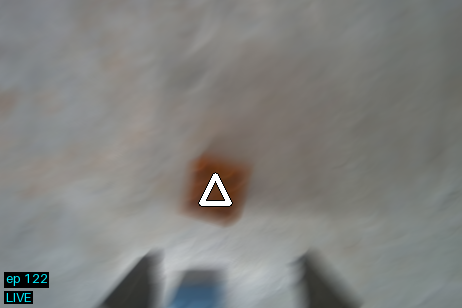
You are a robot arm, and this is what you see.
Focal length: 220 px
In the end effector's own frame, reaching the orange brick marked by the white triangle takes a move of 0.7 centimeters to the left, 0.3 centimeters up and 4.1 centimeters forward.
